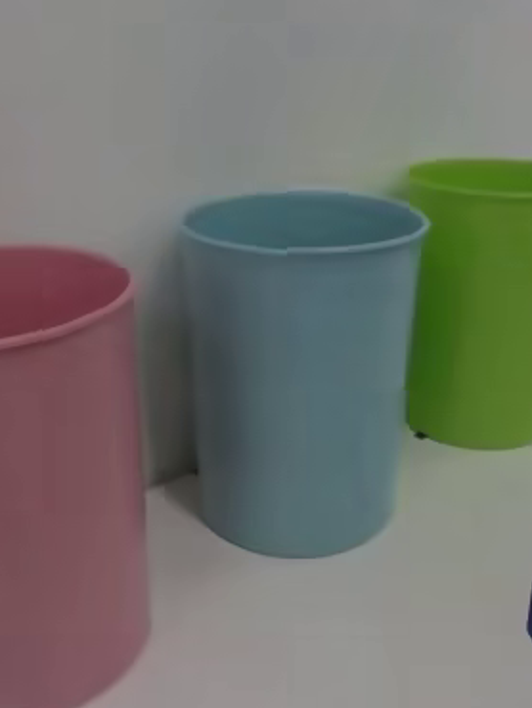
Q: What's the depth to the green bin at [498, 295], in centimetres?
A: Approximately 60.8 centimetres
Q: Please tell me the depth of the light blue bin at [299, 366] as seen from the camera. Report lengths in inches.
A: Approximately 18.3 inches
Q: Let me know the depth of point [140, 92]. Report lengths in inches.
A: Approximately 19.8 inches
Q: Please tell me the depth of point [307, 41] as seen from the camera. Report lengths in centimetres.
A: Approximately 57.6 centimetres
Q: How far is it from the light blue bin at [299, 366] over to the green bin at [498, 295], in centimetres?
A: Approximately 22.5 centimetres
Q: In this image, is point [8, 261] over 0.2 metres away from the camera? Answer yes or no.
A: Yes
